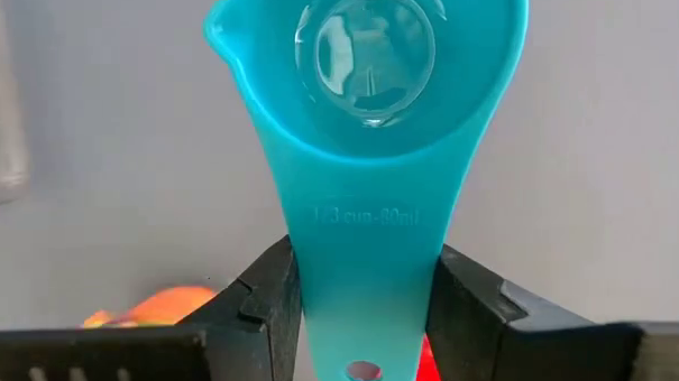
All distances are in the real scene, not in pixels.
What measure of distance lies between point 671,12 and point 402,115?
221 millimetres

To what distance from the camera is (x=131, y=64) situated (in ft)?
0.694

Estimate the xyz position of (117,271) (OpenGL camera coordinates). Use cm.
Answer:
(-14.1, -5.2, -22.8)

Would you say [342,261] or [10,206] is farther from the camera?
[10,206]

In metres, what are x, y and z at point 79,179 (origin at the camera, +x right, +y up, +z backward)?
(-0.160, 0.007, -0.221)

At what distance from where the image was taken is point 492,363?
0.065 metres

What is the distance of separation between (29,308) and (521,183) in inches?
12.64

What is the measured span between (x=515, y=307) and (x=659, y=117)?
22.6 centimetres

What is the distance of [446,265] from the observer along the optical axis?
83 mm

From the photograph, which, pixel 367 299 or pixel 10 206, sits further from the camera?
pixel 10 206

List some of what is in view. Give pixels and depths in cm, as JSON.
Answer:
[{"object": "bowl", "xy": [369, 48], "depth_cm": 9.2}]

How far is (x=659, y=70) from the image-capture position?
21.2 cm

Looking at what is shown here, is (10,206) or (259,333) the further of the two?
(10,206)

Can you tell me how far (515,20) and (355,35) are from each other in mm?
38

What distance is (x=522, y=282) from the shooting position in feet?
0.749

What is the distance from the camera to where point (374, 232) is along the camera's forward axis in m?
0.087

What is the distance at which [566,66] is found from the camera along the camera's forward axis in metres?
0.211

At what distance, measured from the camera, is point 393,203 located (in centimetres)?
8.4
